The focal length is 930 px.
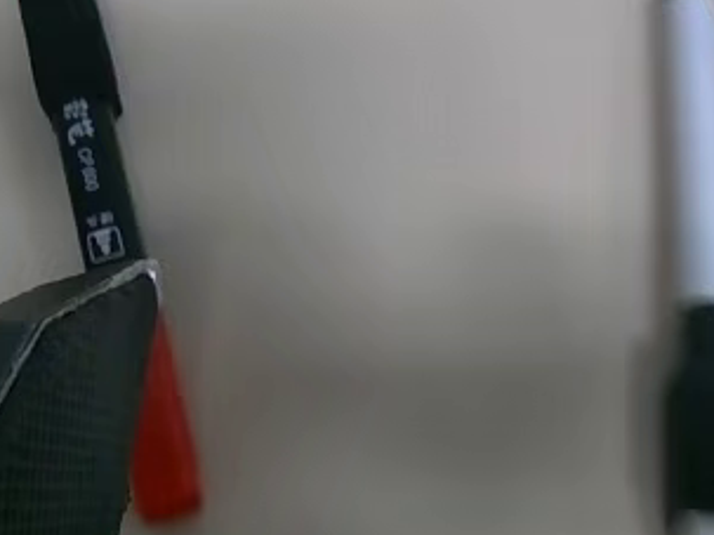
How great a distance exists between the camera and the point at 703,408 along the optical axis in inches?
5.27

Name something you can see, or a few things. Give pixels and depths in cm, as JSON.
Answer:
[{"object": "red marker", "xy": [88, 154], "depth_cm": 15.5}]

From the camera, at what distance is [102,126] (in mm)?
157

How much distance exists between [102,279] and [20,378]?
25 mm

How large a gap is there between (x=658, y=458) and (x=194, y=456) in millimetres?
70

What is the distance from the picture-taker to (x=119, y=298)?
0.094m

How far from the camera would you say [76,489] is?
8.0cm

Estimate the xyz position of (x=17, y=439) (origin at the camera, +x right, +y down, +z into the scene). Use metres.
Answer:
(-0.025, 0.013, 0.070)

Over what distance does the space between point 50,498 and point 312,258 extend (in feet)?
0.278

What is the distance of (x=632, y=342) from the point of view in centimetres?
15.1

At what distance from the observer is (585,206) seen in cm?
16.1

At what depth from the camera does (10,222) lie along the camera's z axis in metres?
0.159

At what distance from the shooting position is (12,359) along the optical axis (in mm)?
72

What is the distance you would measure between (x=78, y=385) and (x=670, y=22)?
0.141 m

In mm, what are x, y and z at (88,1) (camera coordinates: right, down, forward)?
(-49, -49, 170)
